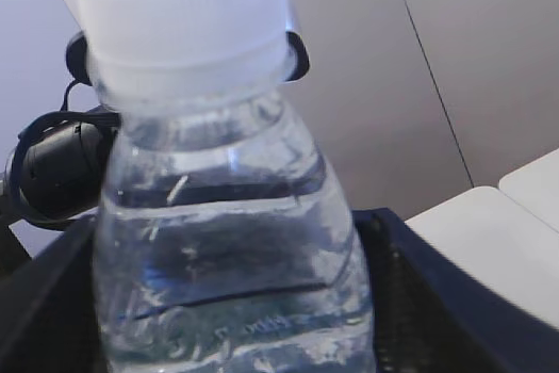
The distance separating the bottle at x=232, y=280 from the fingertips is 25 mm.
